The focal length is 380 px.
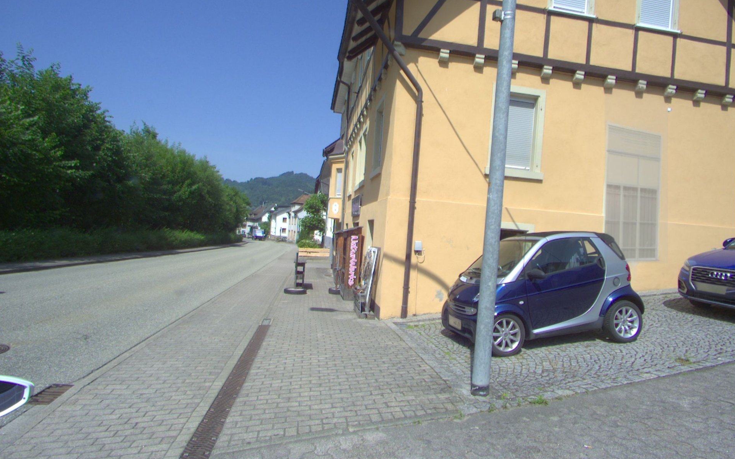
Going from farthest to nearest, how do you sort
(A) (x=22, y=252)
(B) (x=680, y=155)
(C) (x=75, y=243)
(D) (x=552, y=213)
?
1. (C) (x=75, y=243)
2. (A) (x=22, y=252)
3. (B) (x=680, y=155)
4. (D) (x=552, y=213)

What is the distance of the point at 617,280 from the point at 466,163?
11.4 feet

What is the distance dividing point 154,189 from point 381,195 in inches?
1185

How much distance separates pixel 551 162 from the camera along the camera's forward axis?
8019 mm

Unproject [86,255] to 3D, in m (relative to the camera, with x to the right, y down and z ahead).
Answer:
(-13.80, 1.22, 18.60)

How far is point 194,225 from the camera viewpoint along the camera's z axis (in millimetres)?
44602

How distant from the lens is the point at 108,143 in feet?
72.9

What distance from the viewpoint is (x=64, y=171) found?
54.9ft

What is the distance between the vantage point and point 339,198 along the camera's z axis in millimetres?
19011

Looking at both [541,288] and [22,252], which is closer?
[541,288]

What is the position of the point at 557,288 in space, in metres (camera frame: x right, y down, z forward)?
(2.51, 0.76, 4.98)

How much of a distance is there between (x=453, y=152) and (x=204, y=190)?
1539 inches

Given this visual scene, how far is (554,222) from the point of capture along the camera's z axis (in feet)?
26.1

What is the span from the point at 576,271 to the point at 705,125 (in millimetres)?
6574

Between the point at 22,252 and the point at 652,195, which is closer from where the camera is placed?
the point at 652,195

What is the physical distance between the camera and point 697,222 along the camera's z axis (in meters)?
8.60

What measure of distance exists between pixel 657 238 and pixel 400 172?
19.5ft

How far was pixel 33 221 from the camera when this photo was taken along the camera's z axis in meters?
17.8

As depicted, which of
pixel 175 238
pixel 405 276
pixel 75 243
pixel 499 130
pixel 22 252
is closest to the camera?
pixel 499 130

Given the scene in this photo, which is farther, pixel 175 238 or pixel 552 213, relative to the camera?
pixel 175 238

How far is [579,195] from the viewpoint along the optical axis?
8109 mm

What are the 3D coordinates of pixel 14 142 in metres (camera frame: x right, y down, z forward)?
(-13.53, -3.21, 14.59)

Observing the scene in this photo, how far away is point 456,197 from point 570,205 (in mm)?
2566
